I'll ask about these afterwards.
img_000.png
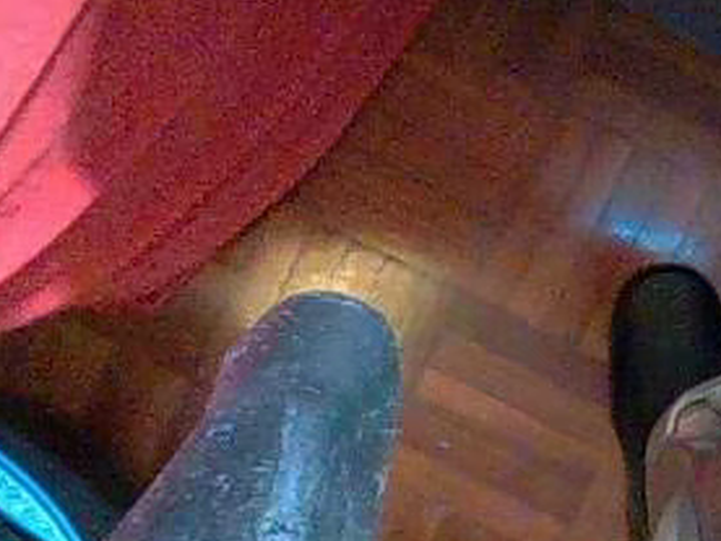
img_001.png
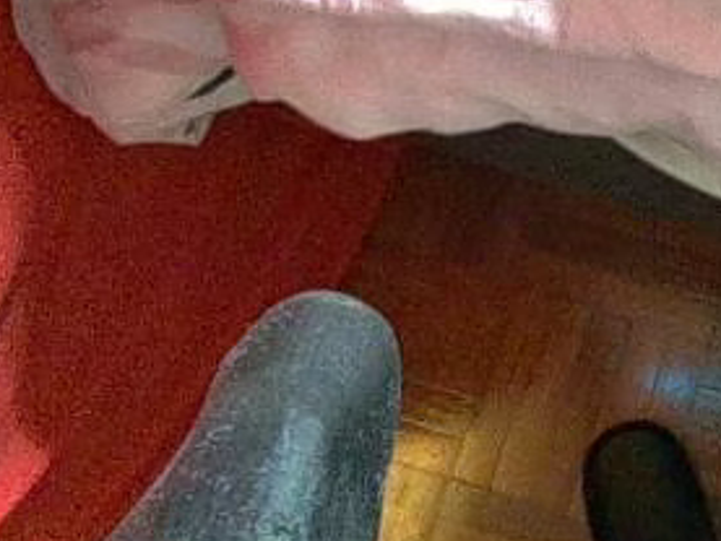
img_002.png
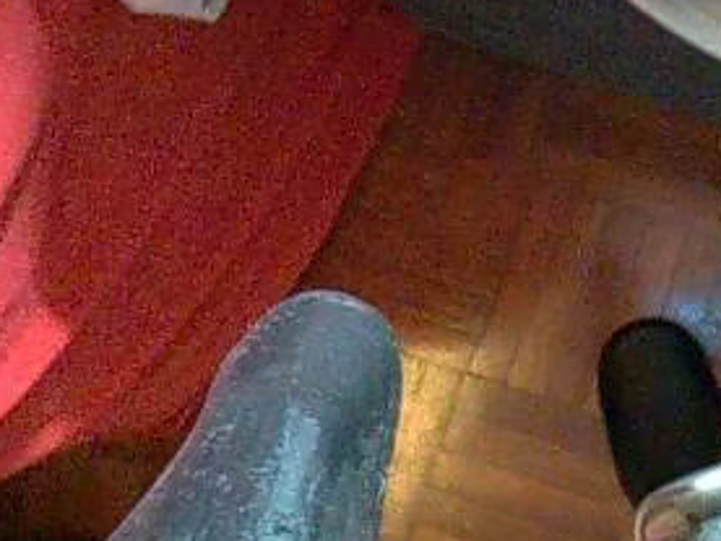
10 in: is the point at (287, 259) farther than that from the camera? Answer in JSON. {"value": true}
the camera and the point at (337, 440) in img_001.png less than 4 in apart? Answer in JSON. {"value": true}
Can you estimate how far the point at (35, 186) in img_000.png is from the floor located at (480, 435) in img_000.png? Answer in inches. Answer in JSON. {"value_in": 13.5}
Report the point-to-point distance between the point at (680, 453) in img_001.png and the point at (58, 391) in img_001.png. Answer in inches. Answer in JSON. {"value_in": 14.8}
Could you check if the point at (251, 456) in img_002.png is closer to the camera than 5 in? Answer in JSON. {"value": true}
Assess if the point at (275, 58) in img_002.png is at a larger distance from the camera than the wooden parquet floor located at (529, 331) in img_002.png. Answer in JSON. {"value": false}
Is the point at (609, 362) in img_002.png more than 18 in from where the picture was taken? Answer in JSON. {"value": true}
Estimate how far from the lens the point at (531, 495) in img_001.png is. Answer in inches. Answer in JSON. {"value_in": 26.0}
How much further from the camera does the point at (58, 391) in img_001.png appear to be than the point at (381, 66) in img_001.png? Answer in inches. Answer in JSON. {"value_in": 7.2}
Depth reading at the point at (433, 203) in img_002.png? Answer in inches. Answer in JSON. {"value_in": 26.7}
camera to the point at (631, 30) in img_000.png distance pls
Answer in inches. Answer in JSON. {"value_in": 24.5}
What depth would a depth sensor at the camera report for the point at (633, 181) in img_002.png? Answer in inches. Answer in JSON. {"value_in": 25.5}
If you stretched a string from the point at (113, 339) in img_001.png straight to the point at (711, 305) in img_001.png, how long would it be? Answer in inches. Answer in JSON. {"value_in": 14.3}
